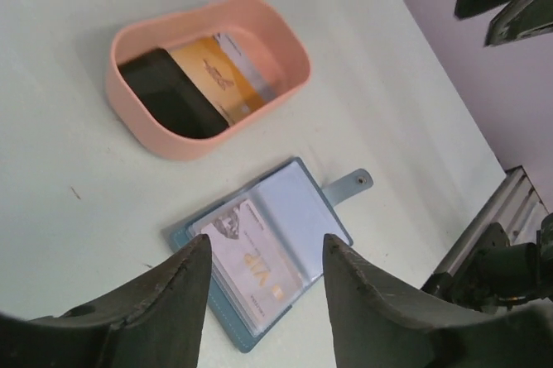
Query: How far are the blue card holder @ <289, 196> and the salmon-pink oval plastic tray @ <245, 18> from each other?
Result: approximately 0.183 meters
Query: checking depth order, the blue card holder or the pale VIP card nearer the camera?
Result: the pale VIP card
Query: Can u tell how long the pale VIP card is
Result: approximately 0.088 meters
